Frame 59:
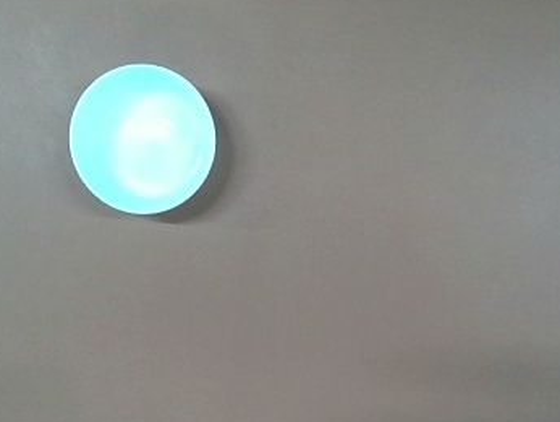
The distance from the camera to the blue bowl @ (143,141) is 55.5 cm.
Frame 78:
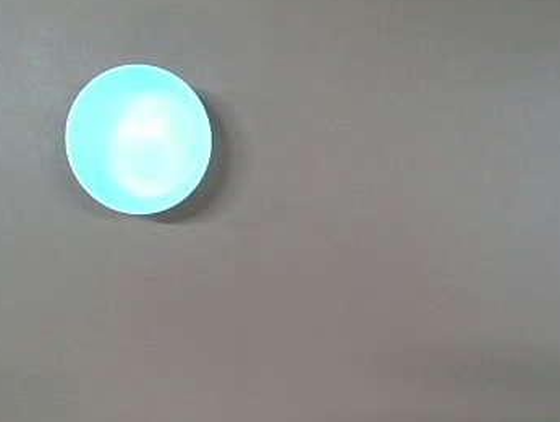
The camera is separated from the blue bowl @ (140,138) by 55.4 cm.
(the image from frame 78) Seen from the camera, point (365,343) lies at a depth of 56.1 cm.
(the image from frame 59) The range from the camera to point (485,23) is 55.5 cm.
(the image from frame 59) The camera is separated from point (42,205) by 56.6 cm.
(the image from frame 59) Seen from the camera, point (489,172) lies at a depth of 55.7 cm.
